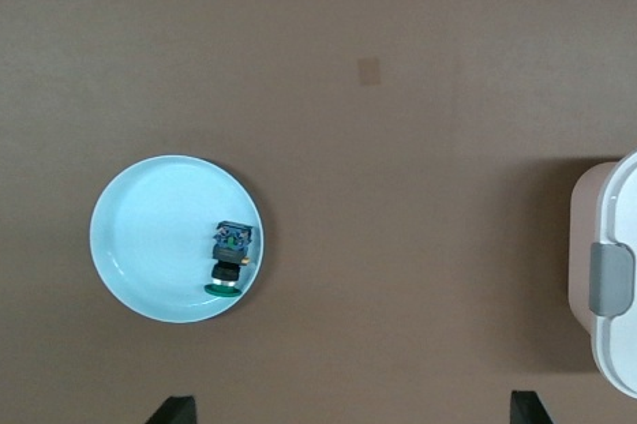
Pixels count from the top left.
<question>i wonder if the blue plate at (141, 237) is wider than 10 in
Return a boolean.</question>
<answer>False</answer>
